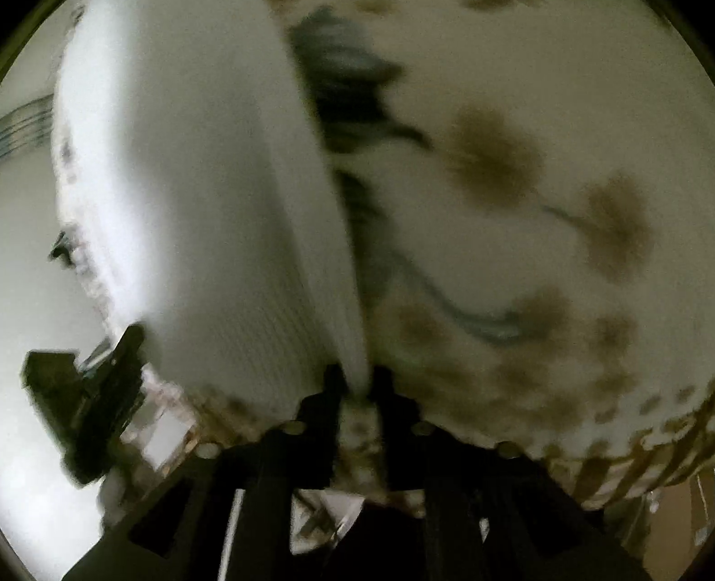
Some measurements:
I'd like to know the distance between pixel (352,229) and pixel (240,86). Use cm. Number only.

7.9

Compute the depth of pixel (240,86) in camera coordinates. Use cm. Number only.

8.6

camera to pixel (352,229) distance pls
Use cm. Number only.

9.9

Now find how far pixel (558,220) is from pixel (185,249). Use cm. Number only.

16.3

